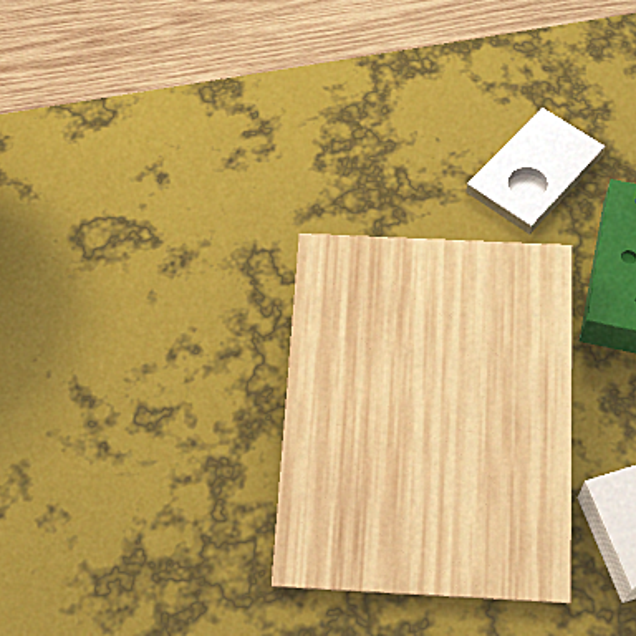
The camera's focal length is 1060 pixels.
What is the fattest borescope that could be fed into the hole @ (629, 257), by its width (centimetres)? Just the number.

1

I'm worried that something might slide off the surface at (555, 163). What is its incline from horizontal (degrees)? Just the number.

0

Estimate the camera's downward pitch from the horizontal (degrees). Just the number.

61

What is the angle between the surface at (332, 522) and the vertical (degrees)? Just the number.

77

